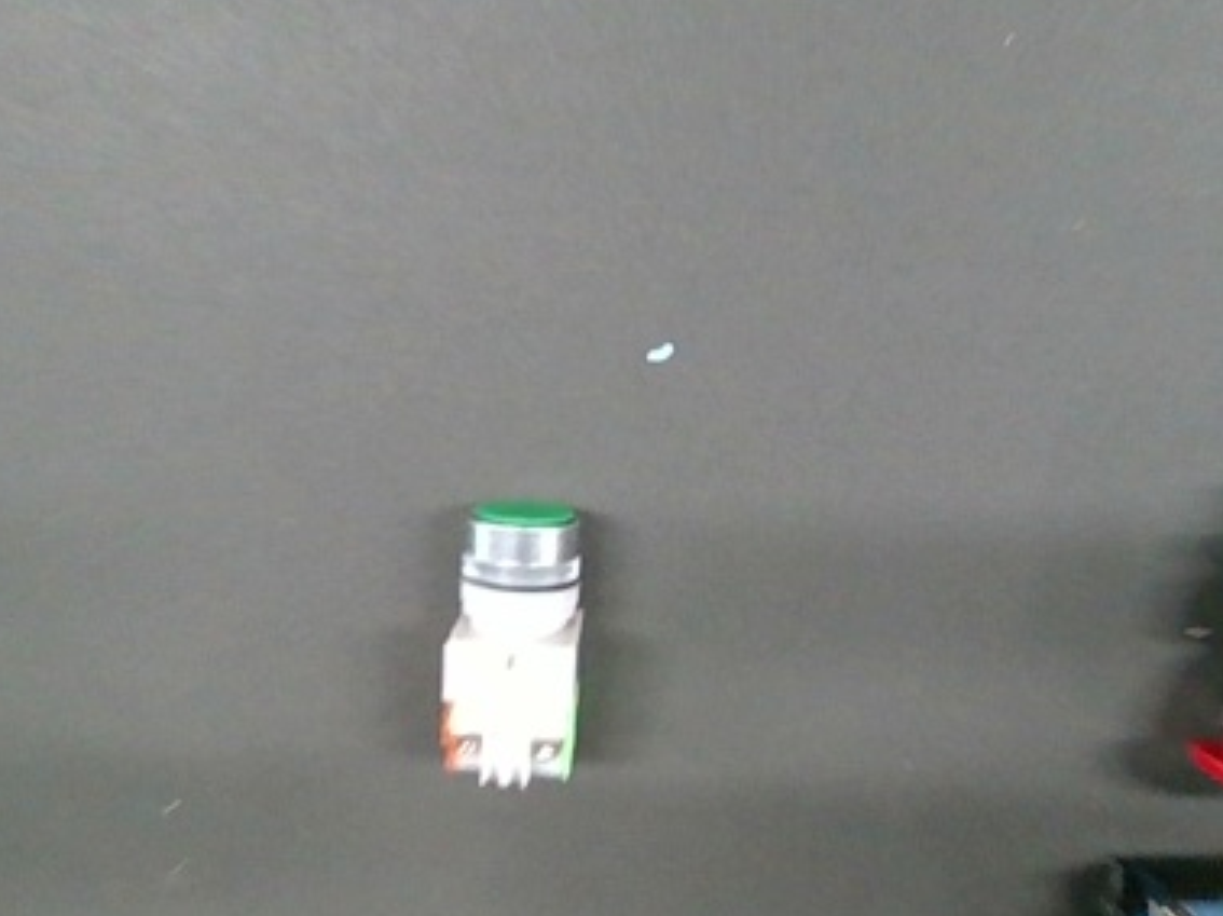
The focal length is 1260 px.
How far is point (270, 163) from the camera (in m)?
0.295
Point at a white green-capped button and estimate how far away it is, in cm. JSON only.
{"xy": [516, 645], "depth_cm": 28.5}
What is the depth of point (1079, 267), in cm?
29.8
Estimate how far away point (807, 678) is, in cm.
32.2
